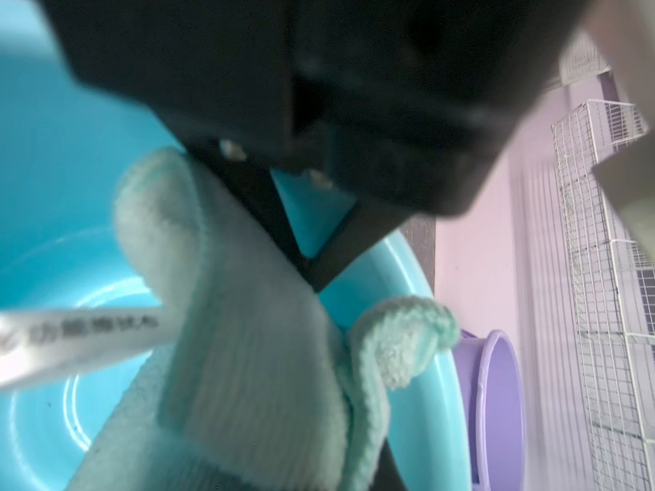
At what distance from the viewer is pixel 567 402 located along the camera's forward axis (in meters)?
0.469

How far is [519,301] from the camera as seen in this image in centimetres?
55.5

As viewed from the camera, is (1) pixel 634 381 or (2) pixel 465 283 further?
(2) pixel 465 283

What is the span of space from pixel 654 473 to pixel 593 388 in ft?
0.352

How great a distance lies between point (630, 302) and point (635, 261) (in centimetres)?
6.6

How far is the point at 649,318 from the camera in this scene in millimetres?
434

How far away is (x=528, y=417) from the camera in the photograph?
1.627 ft

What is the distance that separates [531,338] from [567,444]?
15.8 cm

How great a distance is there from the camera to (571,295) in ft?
1.662

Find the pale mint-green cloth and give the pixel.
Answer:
(247, 367)

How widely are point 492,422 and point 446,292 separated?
281 millimetres

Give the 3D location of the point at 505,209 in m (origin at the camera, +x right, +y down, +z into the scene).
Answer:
(0.399, -0.076, 0.623)

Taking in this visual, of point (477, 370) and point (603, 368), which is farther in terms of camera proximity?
point (603, 368)

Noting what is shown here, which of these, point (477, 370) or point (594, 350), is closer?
point (477, 370)

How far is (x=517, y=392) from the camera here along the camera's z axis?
396 millimetres

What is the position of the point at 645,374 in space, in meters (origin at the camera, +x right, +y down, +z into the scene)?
(0.490, 0.185, 0.422)

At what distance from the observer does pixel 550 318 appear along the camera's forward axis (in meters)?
0.517

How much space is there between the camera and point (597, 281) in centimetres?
48.3
